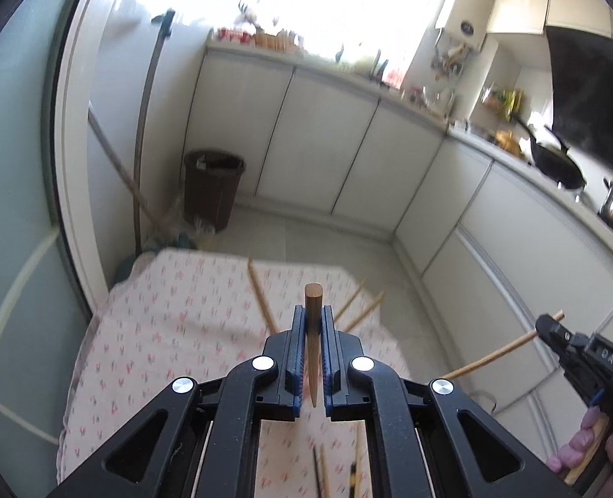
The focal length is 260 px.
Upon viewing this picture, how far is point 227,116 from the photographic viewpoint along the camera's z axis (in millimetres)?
974

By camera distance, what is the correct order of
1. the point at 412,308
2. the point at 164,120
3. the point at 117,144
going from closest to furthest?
the point at 117,144 < the point at 164,120 < the point at 412,308

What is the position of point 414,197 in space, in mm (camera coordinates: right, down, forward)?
(583, -283, 1289)

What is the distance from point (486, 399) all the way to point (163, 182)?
1450 mm

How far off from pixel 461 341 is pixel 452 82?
1.665m

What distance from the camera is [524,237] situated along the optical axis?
61.6 cm

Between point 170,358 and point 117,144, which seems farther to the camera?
point 117,144

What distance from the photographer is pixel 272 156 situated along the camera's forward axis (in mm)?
1116

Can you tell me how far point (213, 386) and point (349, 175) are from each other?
1226 mm

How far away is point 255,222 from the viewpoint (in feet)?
3.983

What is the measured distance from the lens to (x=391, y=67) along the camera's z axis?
4.292ft

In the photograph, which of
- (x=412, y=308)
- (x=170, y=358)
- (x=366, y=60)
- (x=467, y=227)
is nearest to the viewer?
(x=170, y=358)

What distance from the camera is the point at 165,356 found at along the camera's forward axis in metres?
0.345

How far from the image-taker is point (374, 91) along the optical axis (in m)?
0.947

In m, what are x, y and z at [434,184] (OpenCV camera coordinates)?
(0.634, -0.325, 1.140)

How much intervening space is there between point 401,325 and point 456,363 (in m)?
0.289

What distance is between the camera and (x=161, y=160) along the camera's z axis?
824 mm

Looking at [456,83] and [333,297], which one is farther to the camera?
[456,83]

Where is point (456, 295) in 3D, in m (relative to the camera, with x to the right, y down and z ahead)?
(0.596, 0.183, 0.891)

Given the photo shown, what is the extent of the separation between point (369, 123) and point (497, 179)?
610mm

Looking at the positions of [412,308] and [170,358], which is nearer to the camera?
[170,358]

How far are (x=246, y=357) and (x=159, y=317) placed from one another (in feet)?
0.566

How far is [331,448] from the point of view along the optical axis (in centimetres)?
30.7
